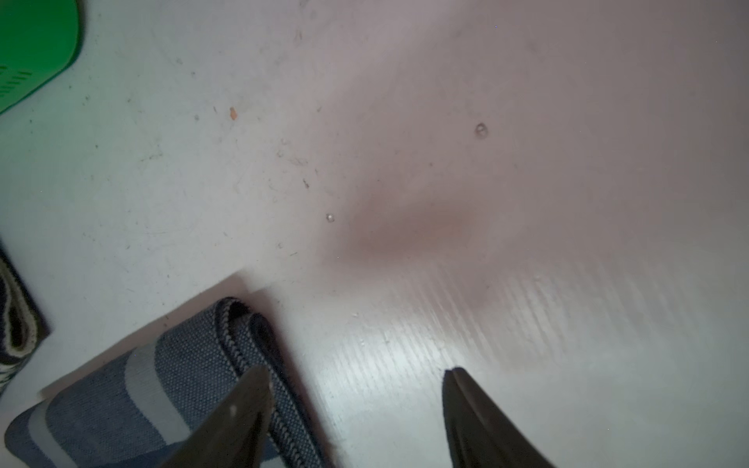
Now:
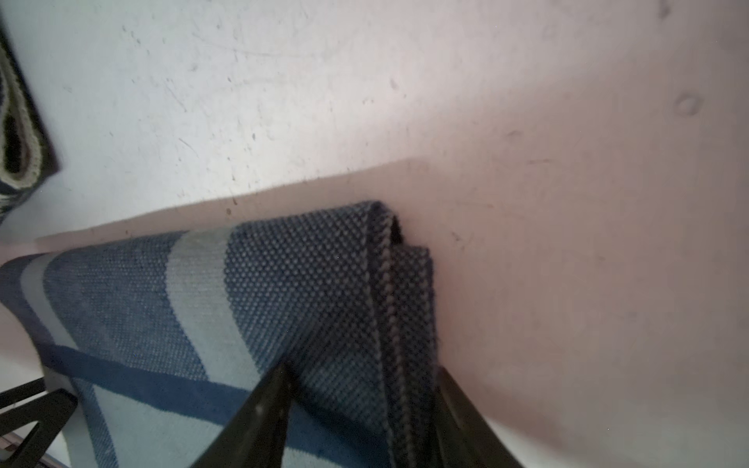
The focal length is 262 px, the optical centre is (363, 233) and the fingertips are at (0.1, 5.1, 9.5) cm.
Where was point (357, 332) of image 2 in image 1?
[223, 371]
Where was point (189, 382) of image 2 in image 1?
[156, 452]
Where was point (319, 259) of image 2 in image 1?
[196, 339]
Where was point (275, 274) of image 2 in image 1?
[178, 355]
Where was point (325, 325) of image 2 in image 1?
[208, 375]
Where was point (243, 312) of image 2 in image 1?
[167, 385]
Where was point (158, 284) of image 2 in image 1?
[121, 387]
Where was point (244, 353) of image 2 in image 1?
[177, 414]
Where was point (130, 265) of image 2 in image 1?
[103, 381]
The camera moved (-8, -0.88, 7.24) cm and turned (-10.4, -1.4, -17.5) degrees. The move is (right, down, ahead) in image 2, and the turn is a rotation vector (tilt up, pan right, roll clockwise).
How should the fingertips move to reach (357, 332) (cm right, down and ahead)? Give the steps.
In image 1: (223, 371)
Lens distortion: small
Without the rotation = (223, 371) rotated by (10.4, 1.4, 17.5) degrees = (214, 272)
Disparity in x = 214 - 357 = -143 px
Pixels from centre = 214 - 363 = -149 px
Depth = (focal length * move right - pixels from centre * move ahead) / disparity = (262 * (-8) - (-149) * 7.24) / (-143) = (-2096 - (-1078.76)) / (-143) = -1017.24 / (-143) = 7.1 cm
Right of the camera ~ -0.1 cm
Down from the camera ~ 2.5 cm
From the fingertips = (right, down, depth) - fingertips = (-0.1, 2.5, 7.1) - (0.1, 5.1, 9.5) = (-0.2, -2.6, -2.4) cm
If I closed now, would that point be between the fingertips? no
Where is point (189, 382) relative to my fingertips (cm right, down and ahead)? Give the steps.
In image 1: (156, 452)
Lens distortion: small, but non-square pixels can throw off triangulation
Estimated depth ~ 11.8 cm
Right of the camera ~ -7.8 cm
Down from the camera ~ 6.2 cm
From the fingertips = (right, down, depth) - fingertips = (-7.8, 6.2, 11.8) - (0.1, 5.1, 9.5) = (-7.9, 1.1, 2.3) cm
If I closed now, would that point be between the fingertips? no
